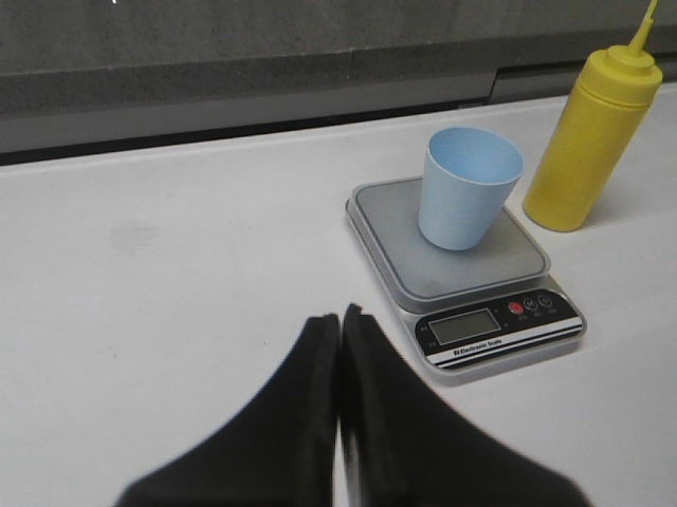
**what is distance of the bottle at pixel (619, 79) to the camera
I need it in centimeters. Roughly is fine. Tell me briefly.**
The bottle at pixel (619, 79) has a depth from the camera of 42 cm.

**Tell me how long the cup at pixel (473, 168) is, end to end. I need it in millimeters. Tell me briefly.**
At its longest, the cup at pixel (473, 168) measures roughly 101 mm.

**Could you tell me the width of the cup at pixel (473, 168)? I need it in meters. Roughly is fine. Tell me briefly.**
The cup at pixel (473, 168) is roughly 0.06 m across.

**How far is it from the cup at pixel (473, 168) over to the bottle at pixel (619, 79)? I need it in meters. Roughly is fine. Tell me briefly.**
The cup at pixel (473, 168) and the bottle at pixel (619, 79) are 0.13 m apart.

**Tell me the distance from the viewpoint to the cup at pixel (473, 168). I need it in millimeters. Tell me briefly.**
The distance from the camera to the cup at pixel (473, 168) is 440 mm.

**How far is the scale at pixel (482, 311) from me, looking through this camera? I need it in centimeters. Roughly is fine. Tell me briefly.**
The scale at pixel (482, 311) lies at roughly 42 cm from the camera.

